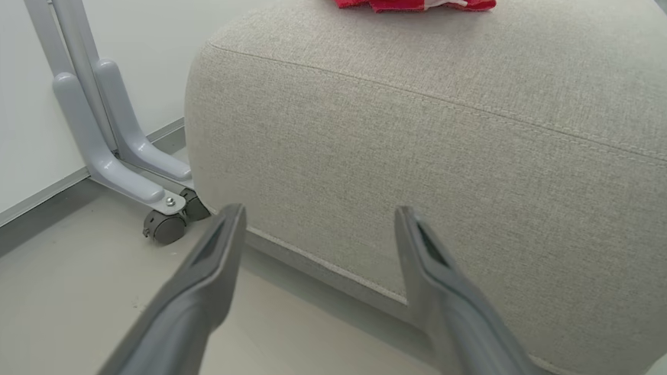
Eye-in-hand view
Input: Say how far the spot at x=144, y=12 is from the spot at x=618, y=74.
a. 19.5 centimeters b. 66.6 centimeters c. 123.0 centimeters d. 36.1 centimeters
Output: b
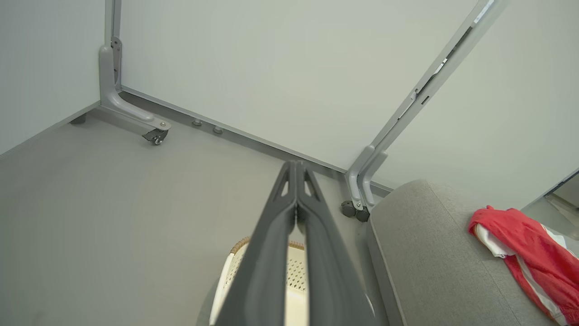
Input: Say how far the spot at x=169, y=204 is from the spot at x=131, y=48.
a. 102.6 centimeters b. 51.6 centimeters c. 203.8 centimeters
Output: b
